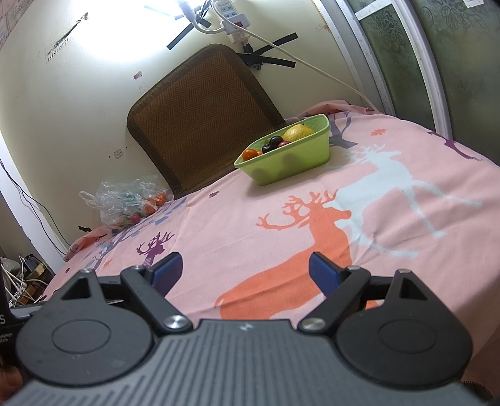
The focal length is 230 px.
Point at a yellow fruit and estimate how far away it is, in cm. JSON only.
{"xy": [297, 131], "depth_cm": 36.1}
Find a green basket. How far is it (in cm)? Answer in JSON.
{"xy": [308, 152], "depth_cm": 33.7}
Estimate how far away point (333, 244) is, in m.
0.201
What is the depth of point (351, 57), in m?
0.501
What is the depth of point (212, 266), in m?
0.265
